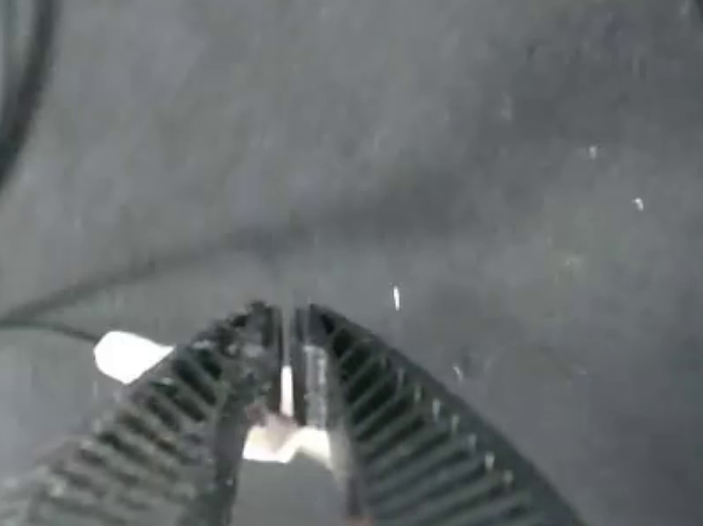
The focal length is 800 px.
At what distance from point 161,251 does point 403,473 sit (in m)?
0.093

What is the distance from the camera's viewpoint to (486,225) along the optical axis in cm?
16.2

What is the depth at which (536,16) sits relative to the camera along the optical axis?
13.7cm

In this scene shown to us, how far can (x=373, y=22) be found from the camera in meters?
0.139

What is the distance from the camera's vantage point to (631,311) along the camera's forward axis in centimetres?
17.3

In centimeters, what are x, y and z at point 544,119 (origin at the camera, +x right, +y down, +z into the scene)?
(3.6, -2.7, 14.8)

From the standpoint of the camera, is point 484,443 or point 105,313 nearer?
point 484,443

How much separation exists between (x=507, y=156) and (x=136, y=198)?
2.95 inches

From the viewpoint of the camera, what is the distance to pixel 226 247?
16.9cm

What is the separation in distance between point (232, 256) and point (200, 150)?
0.026m

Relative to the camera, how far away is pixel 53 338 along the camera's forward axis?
18.7 centimetres

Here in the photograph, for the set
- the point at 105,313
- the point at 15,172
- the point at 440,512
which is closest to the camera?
the point at 440,512

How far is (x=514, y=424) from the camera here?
19.4 cm

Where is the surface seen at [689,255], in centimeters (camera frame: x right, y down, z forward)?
(6.8, -0.2, 16.3)

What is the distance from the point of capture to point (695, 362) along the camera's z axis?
18.0 centimetres

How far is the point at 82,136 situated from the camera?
15.6 cm

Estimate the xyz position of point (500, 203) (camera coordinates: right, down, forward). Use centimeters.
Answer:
(3.0, -1.2, 15.9)

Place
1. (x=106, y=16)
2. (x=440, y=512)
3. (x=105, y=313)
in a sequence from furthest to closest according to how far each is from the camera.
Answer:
1. (x=105, y=313)
2. (x=106, y=16)
3. (x=440, y=512)

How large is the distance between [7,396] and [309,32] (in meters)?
0.121

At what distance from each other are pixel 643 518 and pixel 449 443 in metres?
0.135

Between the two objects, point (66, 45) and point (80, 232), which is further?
point (80, 232)

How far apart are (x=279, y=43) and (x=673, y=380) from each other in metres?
0.115

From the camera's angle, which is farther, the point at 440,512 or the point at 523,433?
the point at 523,433
